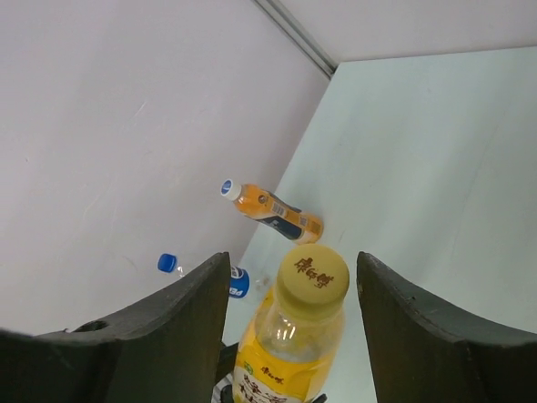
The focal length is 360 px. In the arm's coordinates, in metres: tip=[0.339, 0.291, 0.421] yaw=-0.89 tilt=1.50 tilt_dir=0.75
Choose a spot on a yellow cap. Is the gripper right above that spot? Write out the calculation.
Yellow cap: pixel (312, 277)
Going straight down, the gripper lands at: (306, 267)
Error right in the image ≈ 0.002 m
Error up in the image ≈ -0.004 m
Image right, in the arm's axes = (cos(yaw), sin(yaw)) = (cos(-0.89), sin(-0.89)) = (0.629, -0.777)
Image up, in the arm's axes = (-sin(yaw), cos(yaw)) = (0.777, 0.629)
Move = error right * image right + error up * image up = 0.002 * (0.629, -0.777) + (-0.004) * (0.777, 0.629) = (-0.002, -0.004) m
Target = tip + move = (0.339, 0.291) + (-0.002, -0.004) = (0.337, 0.287) m
Distance to move = sqrt((-0.002)^2 + (-0.004)^2) = 0.004 m
Lined up (within 0.02 m)? 0.004 < 0.02, so yes
